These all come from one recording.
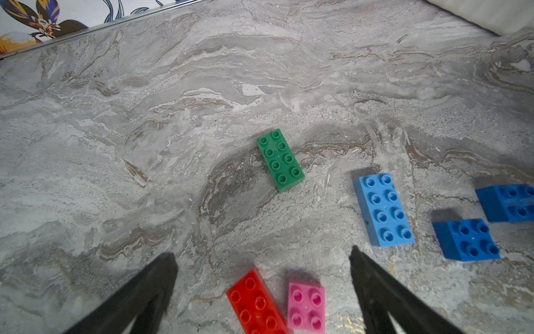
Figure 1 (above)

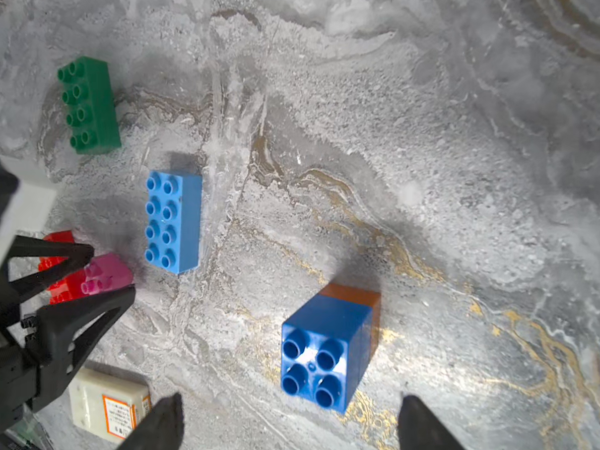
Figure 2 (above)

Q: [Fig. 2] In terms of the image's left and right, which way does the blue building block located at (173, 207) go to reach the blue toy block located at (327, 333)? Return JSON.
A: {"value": "right"}
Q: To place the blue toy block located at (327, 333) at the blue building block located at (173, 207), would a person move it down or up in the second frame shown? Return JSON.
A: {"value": "up"}
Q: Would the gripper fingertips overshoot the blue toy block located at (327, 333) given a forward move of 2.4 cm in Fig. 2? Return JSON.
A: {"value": false}
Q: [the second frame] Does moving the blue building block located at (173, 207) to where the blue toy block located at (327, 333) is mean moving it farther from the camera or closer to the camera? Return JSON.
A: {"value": "closer"}
